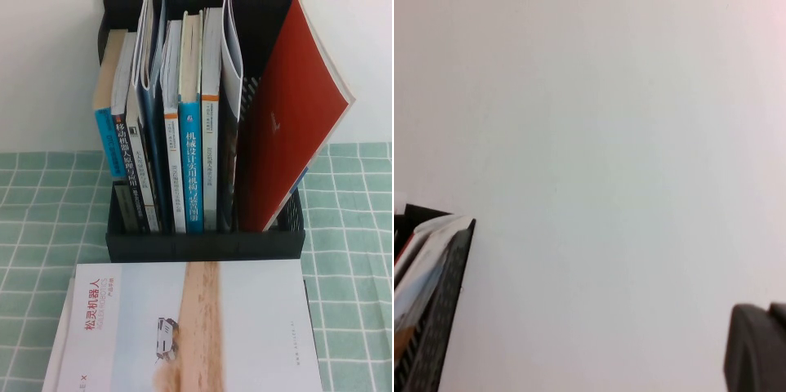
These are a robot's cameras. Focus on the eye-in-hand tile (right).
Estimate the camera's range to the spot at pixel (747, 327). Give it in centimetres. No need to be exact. ~10 centimetres.
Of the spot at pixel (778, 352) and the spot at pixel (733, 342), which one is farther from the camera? The spot at pixel (733, 342).
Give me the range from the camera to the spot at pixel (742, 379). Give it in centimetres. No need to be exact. ~10 centimetres.
